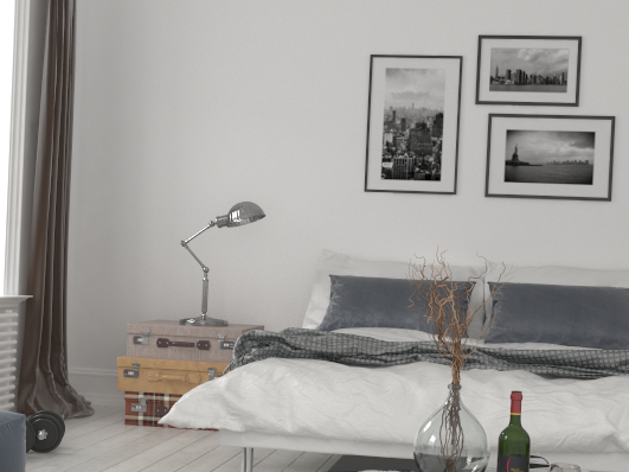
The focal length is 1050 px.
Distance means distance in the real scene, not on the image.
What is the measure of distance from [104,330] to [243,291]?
35.9 inches

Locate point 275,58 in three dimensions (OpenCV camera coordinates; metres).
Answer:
(-0.23, -1.06, 6.39)

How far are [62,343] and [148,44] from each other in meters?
1.90

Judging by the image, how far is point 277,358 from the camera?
13.9 ft

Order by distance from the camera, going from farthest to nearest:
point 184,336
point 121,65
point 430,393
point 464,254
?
point 121,65, point 464,254, point 184,336, point 430,393

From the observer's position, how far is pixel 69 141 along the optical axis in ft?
20.4

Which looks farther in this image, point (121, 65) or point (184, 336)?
point (121, 65)

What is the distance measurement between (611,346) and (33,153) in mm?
3334

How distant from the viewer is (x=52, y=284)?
19.6ft

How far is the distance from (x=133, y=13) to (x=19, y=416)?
11.8ft

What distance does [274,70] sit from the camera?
20.9 feet

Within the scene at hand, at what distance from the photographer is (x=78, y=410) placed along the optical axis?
5.94 m

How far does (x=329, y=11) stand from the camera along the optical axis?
6.33m

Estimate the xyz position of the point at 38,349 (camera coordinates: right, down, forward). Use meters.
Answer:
(-1.51, 0.62, 5.81)

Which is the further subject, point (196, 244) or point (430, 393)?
point (196, 244)

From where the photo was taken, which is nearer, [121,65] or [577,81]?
[577,81]

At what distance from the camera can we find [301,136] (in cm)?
634

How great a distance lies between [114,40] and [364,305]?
7.83 feet

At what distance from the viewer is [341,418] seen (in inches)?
151

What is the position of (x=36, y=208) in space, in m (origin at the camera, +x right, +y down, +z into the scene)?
(-1.53, -0.15, 5.88)

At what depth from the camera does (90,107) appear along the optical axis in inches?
260

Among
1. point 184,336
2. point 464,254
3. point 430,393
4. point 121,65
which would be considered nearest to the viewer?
point 430,393

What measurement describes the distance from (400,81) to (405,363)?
2.40 meters
